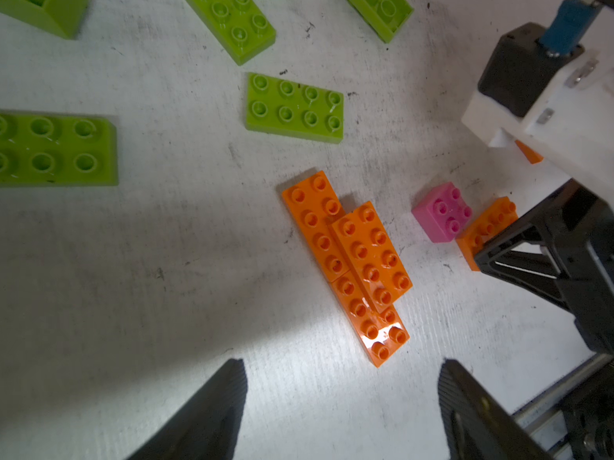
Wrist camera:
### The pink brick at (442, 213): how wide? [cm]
3.6 centimetres

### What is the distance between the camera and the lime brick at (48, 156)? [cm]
12.1 centimetres

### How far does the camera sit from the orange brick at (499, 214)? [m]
0.220 metres

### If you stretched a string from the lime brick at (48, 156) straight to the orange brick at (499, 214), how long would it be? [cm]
28.7 centimetres

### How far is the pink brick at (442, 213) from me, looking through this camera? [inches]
7.3 inches

